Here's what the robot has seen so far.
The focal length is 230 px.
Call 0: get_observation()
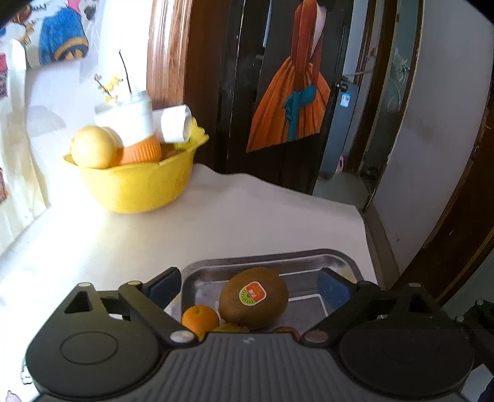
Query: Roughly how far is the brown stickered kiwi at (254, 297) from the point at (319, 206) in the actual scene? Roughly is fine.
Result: About 10 in
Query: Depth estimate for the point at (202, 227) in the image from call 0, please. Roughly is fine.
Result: About 12 in
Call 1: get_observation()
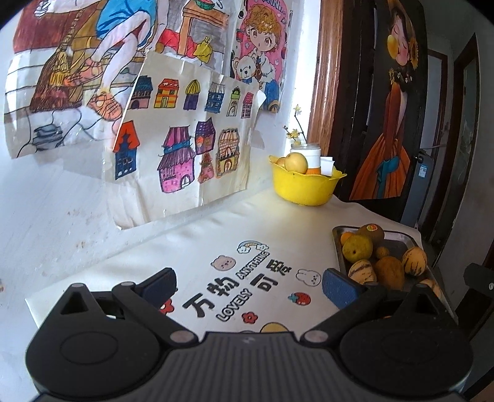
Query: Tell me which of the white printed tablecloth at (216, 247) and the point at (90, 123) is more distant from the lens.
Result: The white printed tablecloth at (216, 247)
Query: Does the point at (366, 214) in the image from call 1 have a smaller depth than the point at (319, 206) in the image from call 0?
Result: No
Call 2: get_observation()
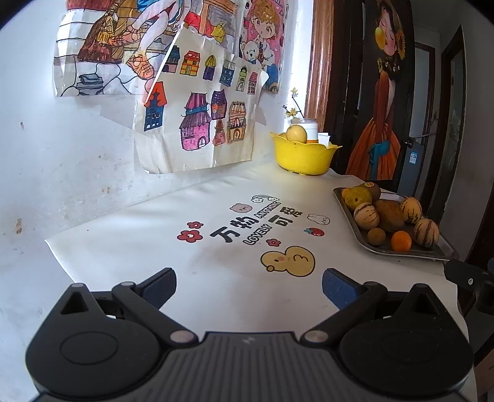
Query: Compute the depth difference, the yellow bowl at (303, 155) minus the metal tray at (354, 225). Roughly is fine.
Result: About 10 in
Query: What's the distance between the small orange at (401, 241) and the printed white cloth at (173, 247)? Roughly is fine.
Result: About 12 in
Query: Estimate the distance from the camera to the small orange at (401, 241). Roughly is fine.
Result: About 11 in
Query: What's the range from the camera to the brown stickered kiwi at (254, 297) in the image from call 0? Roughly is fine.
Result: About 7 in
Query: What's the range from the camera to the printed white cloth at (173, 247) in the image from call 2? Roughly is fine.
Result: About 10 in
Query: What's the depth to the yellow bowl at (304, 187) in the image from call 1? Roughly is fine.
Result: About 22 in
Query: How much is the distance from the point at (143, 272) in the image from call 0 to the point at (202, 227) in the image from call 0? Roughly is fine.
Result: About 4 in
